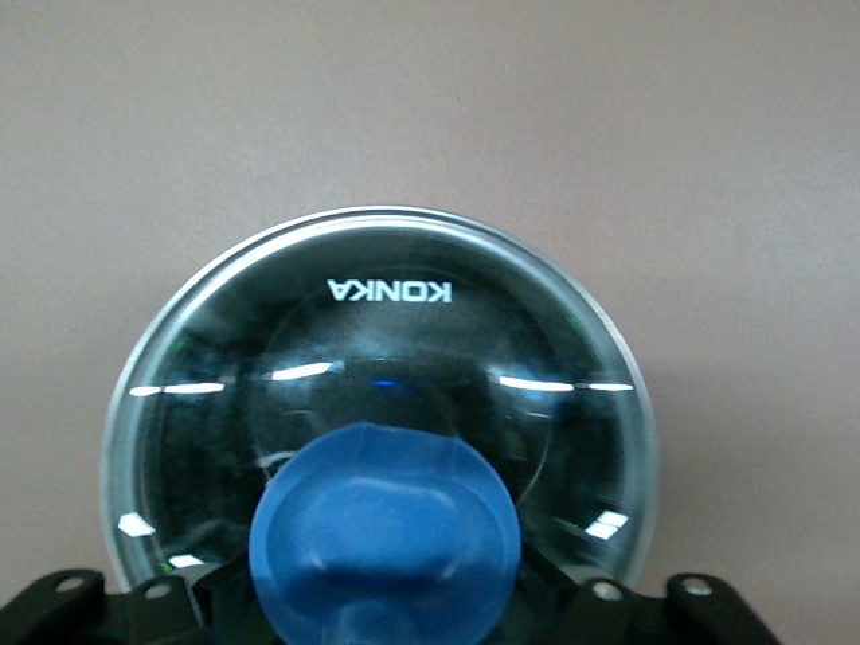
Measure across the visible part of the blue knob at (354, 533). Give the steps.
Physical span ~ 6.5 cm
Opposite edges: (250, 533), (519, 533)
Span in pixels = 519 - 250 = 269 px
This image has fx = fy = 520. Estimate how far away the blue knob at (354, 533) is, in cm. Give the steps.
Distance from the camera = focal length * physical span / span in pixels = 520 * 6.5 / 269 = 12.6 cm
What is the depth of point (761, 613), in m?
0.279
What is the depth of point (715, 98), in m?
0.263
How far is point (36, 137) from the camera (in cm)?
25.0
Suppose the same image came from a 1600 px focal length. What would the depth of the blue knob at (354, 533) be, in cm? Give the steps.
Distance from the camera = focal length * physical span / span in pixels = 1600 * 6.5 / 269 = 38.7 cm
